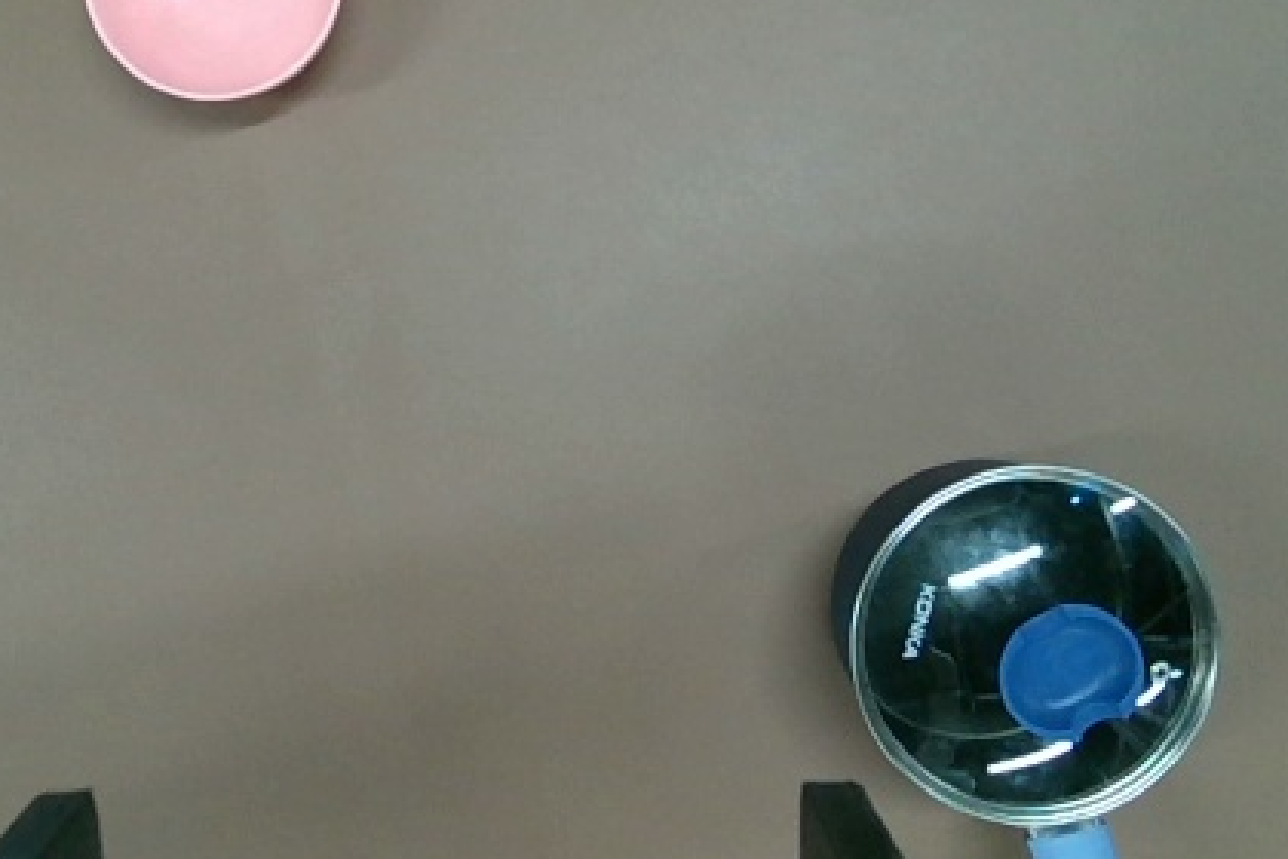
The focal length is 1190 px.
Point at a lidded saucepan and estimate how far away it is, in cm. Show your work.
Pixel: (1038, 642)
Opposite edges: (858, 692), (1179, 757)
Apparent span = sqrt((1179 - 858)^2 + (757 - 692)^2) = 328 px
Physical span ≈ 15.5 cm
Depth = focal length * physical span / apparent span = 1190 * 15.5 / 328 = 56.2 cm
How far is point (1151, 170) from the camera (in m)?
0.625
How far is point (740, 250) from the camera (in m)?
0.641
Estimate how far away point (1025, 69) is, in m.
0.627
